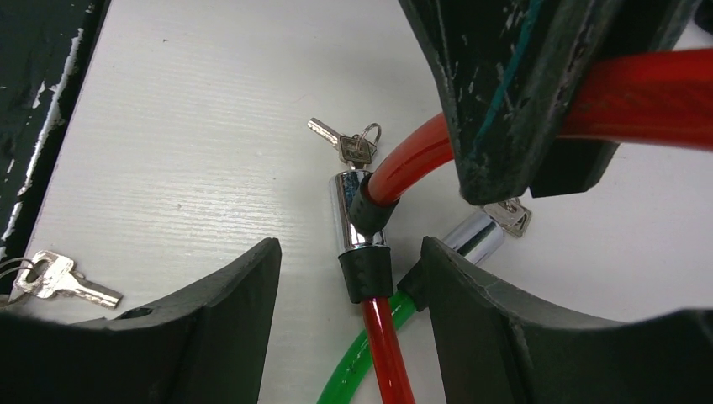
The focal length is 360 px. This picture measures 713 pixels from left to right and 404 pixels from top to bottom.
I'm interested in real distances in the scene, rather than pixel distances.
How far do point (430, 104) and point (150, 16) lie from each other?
171 millimetres

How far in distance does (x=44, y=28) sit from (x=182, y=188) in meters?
0.12

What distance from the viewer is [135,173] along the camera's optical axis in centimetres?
17.7

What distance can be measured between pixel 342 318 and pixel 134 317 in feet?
0.38

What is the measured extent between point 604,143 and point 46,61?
0.24 m

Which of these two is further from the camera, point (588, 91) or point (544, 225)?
point (544, 225)

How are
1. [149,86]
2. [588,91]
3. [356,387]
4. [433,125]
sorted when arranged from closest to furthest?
[588,91] < [433,125] < [356,387] < [149,86]

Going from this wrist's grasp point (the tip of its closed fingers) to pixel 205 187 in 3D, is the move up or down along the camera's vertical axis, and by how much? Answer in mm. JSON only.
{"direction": "up", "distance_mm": 25}

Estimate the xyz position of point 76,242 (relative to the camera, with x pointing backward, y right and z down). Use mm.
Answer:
(-163, -126, 18)

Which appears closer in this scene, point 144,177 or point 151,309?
point 151,309

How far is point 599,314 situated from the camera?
0.658ft

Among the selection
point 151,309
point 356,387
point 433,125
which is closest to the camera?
point 151,309

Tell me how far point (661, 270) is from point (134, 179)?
300mm

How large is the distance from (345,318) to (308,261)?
0.03m

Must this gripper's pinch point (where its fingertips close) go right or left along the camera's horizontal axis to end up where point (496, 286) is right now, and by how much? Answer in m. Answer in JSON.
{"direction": "right", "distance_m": 0.038}

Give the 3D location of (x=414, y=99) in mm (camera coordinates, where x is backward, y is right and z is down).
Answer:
(-222, 37, -63)

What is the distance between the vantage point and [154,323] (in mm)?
62

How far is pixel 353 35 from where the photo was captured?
0.23m

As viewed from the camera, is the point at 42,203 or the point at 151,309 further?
the point at 42,203

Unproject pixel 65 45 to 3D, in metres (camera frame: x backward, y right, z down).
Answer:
(-0.190, -0.152, -0.083)

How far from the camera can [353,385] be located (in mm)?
162

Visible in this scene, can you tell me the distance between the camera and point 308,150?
19.9cm

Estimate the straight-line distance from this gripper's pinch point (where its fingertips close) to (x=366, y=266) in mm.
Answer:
15

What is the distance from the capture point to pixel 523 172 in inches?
2.61

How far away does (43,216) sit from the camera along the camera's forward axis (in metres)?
0.16

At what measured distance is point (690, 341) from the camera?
0.114 feet

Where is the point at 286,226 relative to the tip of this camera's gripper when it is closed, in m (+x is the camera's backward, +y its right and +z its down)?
(-0.033, -0.033, -0.005)
